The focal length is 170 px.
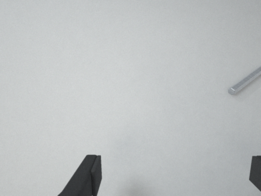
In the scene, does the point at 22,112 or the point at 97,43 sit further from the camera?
the point at 97,43

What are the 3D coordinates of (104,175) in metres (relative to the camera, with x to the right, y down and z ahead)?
(-0.018, 0.054, 0.115)

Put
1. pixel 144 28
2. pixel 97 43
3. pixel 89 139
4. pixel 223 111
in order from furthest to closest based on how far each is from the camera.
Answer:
1. pixel 144 28
2. pixel 97 43
3. pixel 223 111
4. pixel 89 139

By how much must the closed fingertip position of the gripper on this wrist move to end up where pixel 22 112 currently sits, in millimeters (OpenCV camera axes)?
(-119, -24, 58)

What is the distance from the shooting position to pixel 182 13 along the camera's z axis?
29.6 centimetres

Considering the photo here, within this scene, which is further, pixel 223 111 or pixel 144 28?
pixel 144 28

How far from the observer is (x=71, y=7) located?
297 millimetres

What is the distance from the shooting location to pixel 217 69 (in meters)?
0.197

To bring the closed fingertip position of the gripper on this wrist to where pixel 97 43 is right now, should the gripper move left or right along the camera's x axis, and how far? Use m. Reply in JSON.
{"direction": "left", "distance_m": 0.069}

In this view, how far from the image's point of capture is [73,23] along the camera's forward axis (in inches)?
10.13

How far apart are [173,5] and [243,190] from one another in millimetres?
314

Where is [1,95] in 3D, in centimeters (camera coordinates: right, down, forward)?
(-12.3, -0.2, 15.8)

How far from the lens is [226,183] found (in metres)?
0.115

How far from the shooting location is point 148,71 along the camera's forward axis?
19.0 centimetres

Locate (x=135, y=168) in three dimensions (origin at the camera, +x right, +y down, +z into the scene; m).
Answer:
(0.004, 0.051, 0.119)

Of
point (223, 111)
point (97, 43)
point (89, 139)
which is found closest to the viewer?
point (89, 139)

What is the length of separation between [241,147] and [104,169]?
10.9 cm

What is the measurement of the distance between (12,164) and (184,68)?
184 millimetres

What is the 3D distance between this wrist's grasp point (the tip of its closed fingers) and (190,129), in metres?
0.060

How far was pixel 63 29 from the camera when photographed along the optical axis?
24.5 cm

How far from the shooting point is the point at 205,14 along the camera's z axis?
0.298 meters

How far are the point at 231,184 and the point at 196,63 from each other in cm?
13.5

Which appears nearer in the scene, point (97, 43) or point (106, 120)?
point (106, 120)

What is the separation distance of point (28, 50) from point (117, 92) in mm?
133

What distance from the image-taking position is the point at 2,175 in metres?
0.113

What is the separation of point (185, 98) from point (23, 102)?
0.154m
